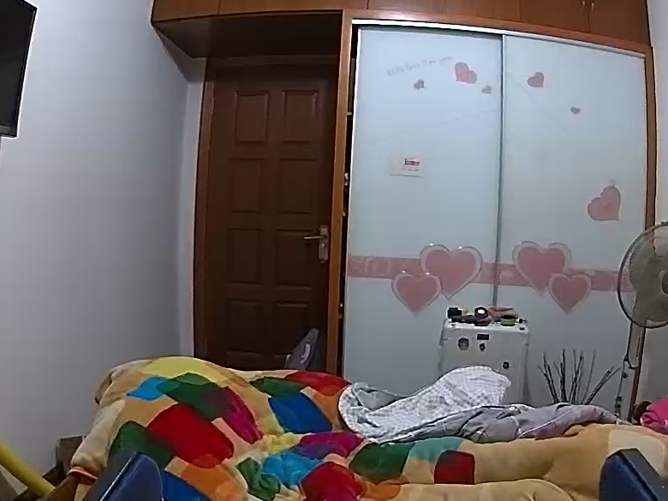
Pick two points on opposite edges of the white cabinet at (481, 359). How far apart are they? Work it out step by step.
Physical span ≈ 37.7 cm
Opposite edges: (439, 357), (527, 362)
Span in pixels = √((527 − 439)² + (362 − 357)²) = 88 px
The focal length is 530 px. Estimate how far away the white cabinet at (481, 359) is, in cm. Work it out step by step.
Distance = focal length × physical span / span in pixels = 530 × 37.7 / 88 = 227.1 cm
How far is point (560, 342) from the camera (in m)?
2.469
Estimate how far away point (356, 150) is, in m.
2.418
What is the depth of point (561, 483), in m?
0.915
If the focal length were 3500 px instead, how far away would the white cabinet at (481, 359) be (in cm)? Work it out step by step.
Distance = focal length × physical span / span in pixels = 3500 × 37.7 / 88 = 1499.4 cm
